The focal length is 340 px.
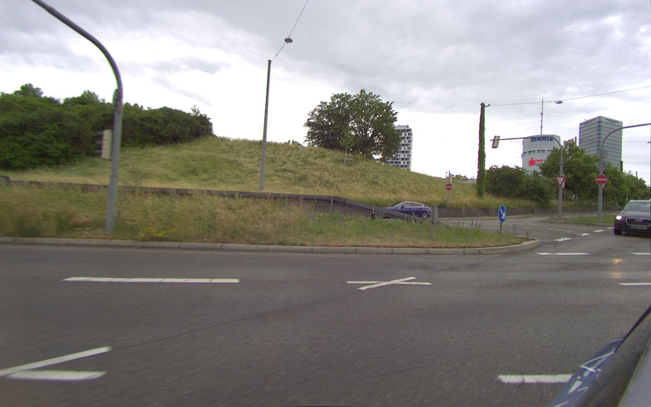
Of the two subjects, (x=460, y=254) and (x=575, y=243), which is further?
(x=575, y=243)

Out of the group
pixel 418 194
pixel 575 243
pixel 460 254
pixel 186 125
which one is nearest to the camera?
pixel 460 254

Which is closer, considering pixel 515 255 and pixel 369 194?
pixel 515 255

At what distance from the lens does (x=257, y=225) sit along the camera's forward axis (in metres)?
10.1

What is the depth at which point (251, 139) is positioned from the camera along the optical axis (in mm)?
41939

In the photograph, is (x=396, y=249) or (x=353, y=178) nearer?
(x=396, y=249)

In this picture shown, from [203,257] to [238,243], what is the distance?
148 centimetres

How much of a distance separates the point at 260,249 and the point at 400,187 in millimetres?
26298

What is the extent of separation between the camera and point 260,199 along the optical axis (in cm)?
1257

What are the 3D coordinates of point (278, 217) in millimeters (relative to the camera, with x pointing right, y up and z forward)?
(-1503, -595, 11921)

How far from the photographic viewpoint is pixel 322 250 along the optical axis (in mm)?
9186

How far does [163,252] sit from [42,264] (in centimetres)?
239

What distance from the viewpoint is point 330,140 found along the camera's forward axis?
161ft

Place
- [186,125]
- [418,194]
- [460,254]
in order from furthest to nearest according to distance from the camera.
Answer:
[186,125] > [418,194] > [460,254]

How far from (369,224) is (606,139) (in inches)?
743

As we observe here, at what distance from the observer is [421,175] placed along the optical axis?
41.6 m

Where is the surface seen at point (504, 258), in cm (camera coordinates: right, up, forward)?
(474, -147, 871)

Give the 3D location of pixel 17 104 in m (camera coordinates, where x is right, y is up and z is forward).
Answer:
(-28.83, 8.63, 31.92)

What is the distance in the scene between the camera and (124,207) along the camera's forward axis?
37.8 ft

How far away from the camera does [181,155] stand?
106ft

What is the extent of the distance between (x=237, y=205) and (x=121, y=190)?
414 cm

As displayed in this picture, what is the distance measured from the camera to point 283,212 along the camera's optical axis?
11716mm

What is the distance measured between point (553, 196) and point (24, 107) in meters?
58.6
